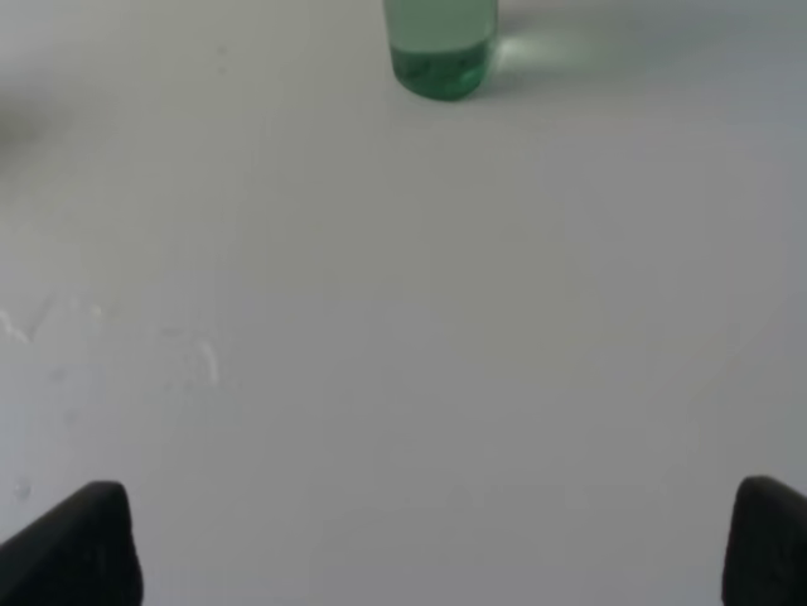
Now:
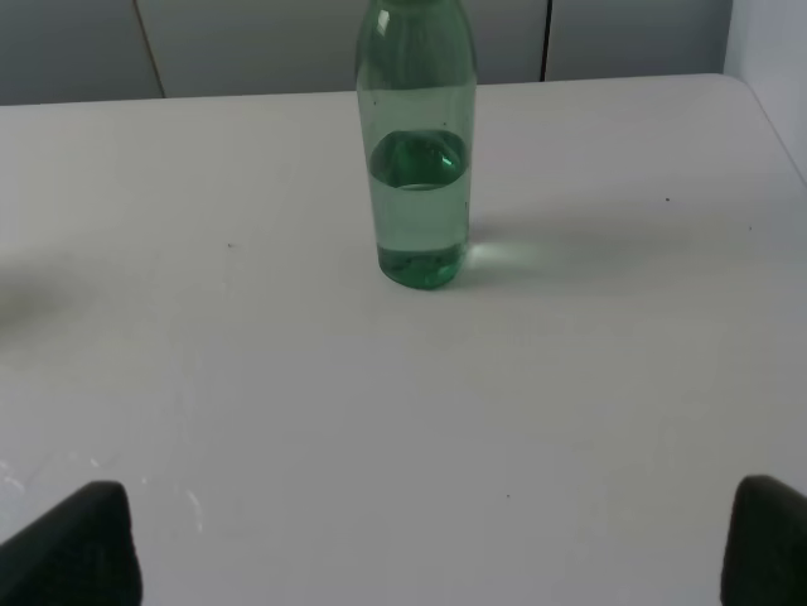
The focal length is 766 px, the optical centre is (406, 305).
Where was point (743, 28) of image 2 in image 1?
out of view
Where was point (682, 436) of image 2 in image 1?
[736, 264]
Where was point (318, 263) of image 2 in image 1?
[322, 69]
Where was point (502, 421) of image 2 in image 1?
[535, 253]
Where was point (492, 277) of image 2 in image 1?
[524, 79]
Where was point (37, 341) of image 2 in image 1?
[19, 173]
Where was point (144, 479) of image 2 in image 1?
[152, 326]
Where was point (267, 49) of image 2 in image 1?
out of view
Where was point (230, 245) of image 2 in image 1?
[220, 50]
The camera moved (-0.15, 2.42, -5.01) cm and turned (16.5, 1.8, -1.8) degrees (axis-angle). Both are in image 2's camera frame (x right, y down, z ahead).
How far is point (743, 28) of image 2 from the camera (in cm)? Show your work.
Same point in image 1: out of view, so can't triangulate
Depth ≈ 71.3 cm
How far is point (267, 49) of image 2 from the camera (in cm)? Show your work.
Same point in image 1: out of view, so can't triangulate
Depth ≈ 78.1 cm
